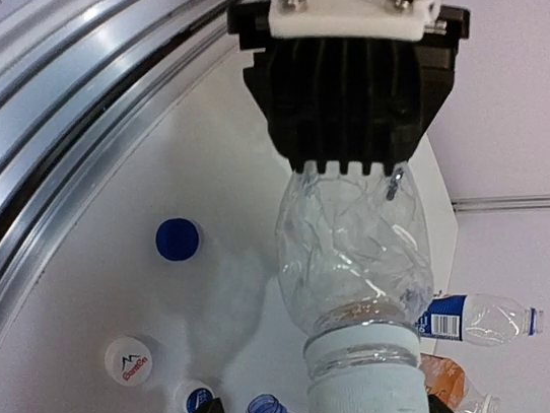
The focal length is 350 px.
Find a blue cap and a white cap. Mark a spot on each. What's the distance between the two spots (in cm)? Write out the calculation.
Blue cap: at (178, 234), depth ≈ 23.1 cm
White cap: at (128, 358), depth ≈ 19.0 cm
Offset across the image ≈ 8.3 cm
Depth offset = 23.1 - 19.0 = 4.1 cm
Distance = sqrt(offset across the image^2 + depth offset^2) = sqrt(8.3^2 + 4.1^2) = 9.3 cm
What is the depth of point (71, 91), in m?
0.17
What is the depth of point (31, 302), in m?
0.15
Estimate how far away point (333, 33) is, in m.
0.06
